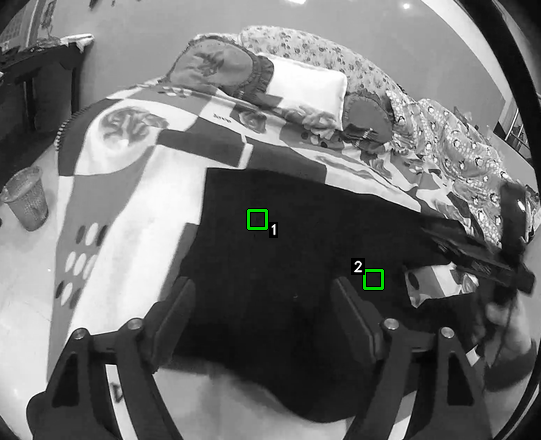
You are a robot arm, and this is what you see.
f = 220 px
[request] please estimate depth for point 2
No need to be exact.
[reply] Approximately 225mm
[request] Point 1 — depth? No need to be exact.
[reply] Approximately 240mm
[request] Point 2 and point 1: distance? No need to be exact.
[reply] Approximately 153mm
